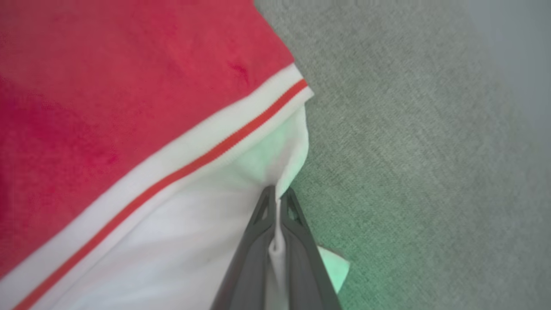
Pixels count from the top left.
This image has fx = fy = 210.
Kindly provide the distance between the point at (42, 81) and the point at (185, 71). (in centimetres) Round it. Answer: around 6 cm
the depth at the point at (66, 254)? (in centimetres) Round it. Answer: around 8 cm
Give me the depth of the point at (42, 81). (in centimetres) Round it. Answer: around 8 cm
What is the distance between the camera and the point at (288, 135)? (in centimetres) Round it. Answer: around 10 cm
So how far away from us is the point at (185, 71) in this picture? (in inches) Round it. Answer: around 4 in
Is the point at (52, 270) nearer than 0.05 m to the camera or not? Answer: no
